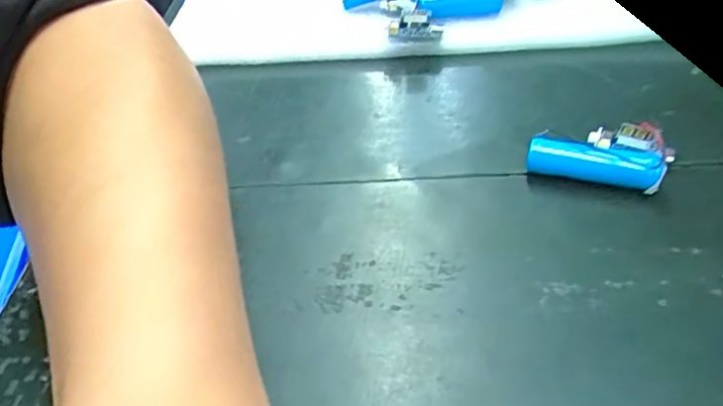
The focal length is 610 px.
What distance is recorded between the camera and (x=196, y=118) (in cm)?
20.4

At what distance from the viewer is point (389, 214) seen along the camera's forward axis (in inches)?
9.46

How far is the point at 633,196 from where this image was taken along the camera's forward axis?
238mm

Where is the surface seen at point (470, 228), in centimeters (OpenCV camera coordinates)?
(4.2, 1.0, 23.4)

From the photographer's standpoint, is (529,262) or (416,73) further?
(416,73)

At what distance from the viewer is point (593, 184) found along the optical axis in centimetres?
24.2

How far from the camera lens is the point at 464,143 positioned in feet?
0.91

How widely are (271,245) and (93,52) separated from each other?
3.52 inches

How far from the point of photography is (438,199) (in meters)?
0.25

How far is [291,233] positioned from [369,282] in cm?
3.9

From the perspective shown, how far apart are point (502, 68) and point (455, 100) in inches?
1.86

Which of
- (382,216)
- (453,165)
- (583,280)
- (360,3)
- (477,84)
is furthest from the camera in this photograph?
(360,3)

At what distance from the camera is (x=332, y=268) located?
219 millimetres

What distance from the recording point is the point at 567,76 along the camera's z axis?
1.055 ft

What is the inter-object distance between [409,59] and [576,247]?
0.524ft

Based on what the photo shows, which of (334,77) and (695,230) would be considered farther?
(334,77)

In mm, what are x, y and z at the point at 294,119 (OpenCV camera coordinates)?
(-33, -42, 304)

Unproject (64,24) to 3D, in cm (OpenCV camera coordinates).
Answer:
(-9.8, -5.9, 20.2)

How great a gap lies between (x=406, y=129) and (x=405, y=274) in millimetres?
94

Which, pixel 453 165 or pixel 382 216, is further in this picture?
pixel 453 165

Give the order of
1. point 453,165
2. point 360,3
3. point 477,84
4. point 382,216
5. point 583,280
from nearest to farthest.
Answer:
point 583,280 < point 382,216 < point 453,165 < point 477,84 < point 360,3

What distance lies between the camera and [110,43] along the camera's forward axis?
0.21 m

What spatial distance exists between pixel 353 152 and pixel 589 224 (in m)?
0.10
